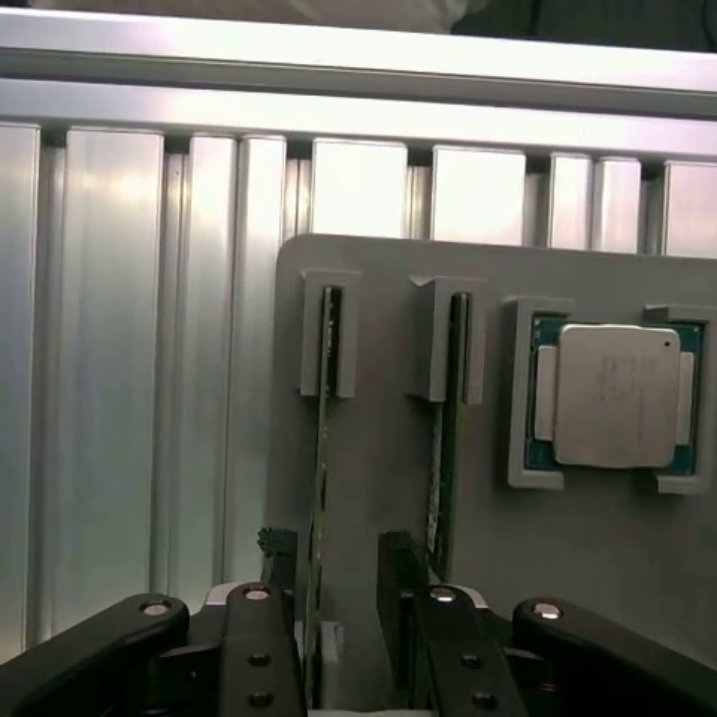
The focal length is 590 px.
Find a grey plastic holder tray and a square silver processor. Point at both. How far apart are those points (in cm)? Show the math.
Grey plastic holder tray: at (652, 551), depth ≈ 19.2 cm
Square silver processor: at (619, 372), depth ≈ 17.6 cm
Difference in the image plane ≈ 6.2 cm
Depth difference = 19.2 − 17.6 = 1.6 cm
Distance = √(difference in the image plane² + depth difference²) = √(6.2² + 1.6²) = 6.4 cm
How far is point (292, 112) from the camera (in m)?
0.193
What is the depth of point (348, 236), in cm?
18.8
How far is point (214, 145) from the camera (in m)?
0.192
